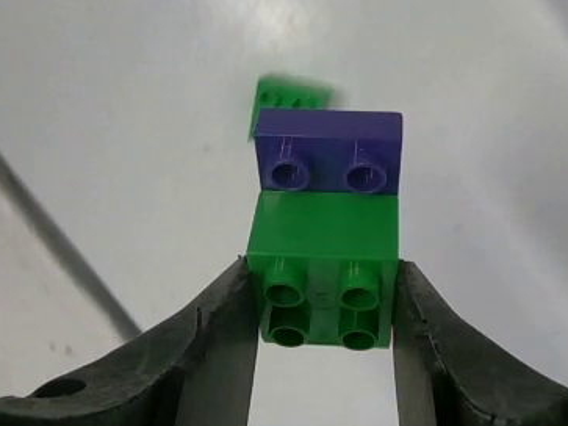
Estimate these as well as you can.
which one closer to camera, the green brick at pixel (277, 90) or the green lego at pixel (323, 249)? The green lego.
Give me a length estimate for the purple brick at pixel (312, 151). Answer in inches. Approx. 1.2 inches.
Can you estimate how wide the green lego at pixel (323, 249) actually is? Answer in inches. Approx. 1.2 inches.
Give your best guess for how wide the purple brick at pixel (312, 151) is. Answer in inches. Approx. 0.7 inches.
